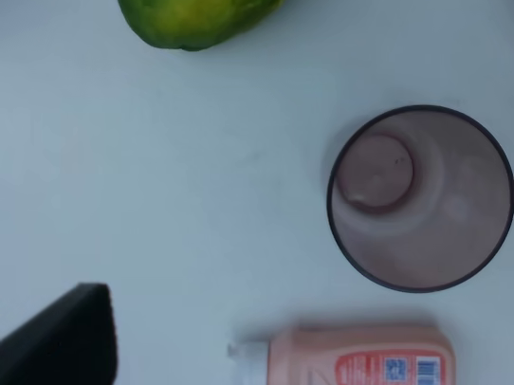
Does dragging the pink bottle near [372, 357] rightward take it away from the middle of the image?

yes

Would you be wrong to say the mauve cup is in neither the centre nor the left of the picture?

no

